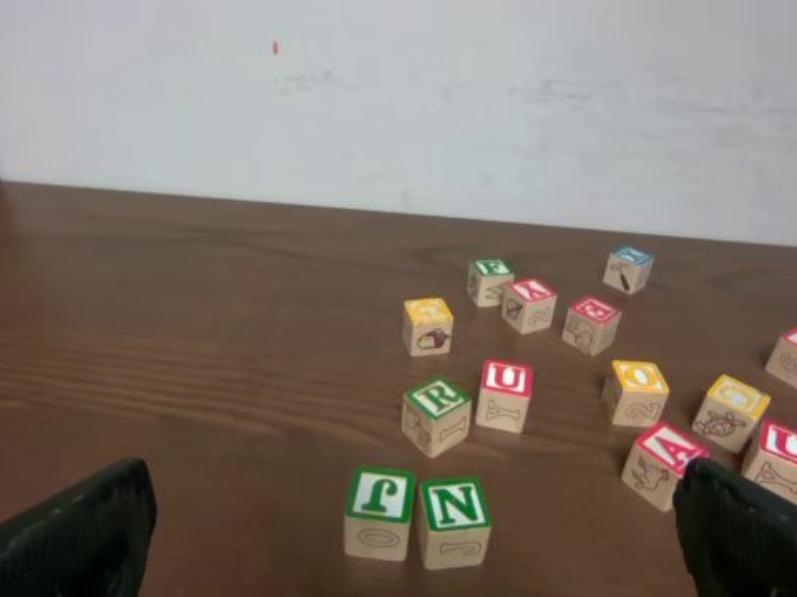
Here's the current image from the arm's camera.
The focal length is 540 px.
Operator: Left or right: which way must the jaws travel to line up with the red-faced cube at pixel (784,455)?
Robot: Right
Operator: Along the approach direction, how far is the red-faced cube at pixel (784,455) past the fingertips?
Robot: 6.0 in
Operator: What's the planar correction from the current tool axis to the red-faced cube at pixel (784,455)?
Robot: 8.0 in to the right; 5.1 in down
